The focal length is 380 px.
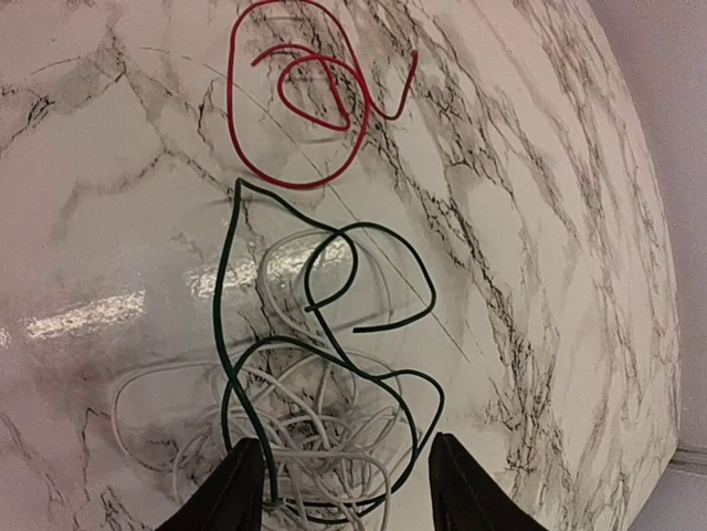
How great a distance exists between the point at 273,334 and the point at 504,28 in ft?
0.905

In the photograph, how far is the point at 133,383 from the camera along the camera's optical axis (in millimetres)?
116

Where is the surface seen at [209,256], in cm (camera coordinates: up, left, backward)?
(0.2, 4.9, -13.4)

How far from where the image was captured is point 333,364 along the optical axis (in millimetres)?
150

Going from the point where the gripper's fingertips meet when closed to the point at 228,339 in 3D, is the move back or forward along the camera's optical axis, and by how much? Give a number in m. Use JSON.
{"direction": "forward", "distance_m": 0.040}

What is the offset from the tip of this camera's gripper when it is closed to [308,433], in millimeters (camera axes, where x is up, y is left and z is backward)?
(-16, 15, -49)

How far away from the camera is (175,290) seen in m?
0.127

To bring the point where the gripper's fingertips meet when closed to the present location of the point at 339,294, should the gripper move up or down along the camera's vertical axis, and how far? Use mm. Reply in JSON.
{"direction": "up", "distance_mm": 39}

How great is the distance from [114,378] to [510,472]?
0.707ft

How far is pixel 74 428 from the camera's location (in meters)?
0.103

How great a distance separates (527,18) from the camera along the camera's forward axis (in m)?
0.262

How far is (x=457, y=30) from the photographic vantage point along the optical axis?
0.212m

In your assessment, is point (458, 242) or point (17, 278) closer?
point (17, 278)

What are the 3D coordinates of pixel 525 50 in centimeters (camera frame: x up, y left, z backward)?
(16.9, -14.4, -24.8)

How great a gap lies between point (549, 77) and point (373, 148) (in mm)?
205

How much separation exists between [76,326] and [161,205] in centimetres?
5.4

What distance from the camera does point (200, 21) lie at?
0.456 feet

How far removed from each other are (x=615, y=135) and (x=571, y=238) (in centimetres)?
17.9

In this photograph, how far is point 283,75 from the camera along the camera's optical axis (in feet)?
0.505

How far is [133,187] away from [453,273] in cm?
14.8

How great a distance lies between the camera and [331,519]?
14.1 cm

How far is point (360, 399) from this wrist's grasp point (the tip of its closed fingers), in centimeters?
6.1

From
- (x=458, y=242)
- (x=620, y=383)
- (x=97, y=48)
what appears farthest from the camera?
(x=620, y=383)

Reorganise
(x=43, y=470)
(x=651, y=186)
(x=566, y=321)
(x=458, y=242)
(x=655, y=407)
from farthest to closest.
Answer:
1. (x=651, y=186)
2. (x=655, y=407)
3. (x=566, y=321)
4. (x=458, y=242)
5. (x=43, y=470)

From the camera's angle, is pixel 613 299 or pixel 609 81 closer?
pixel 613 299

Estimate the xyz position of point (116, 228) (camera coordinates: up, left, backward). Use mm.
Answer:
(12, 81, -119)

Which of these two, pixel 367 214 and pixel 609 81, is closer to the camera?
pixel 367 214
